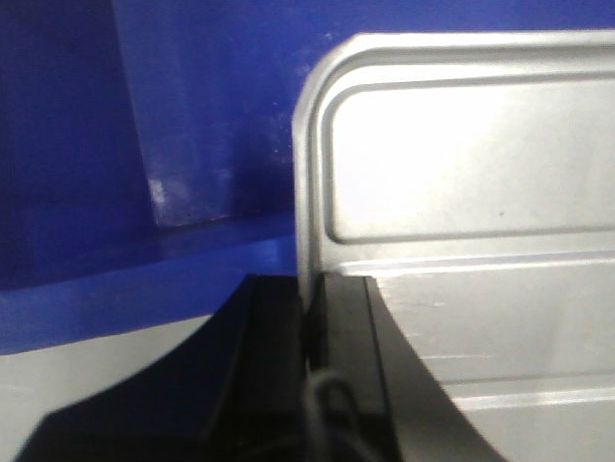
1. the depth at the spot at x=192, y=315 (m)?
Maybe 0.156 meters.
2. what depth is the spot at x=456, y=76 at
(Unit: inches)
Close to 4.8 inches.
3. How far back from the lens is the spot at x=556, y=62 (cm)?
I'd estimate 12.1 centimeters.
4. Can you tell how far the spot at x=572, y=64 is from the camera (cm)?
Looks like 12.2 centimeters.
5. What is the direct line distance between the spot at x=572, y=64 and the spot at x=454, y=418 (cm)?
Estimated: 9.7 centimeters.
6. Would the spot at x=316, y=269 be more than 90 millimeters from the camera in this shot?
yes
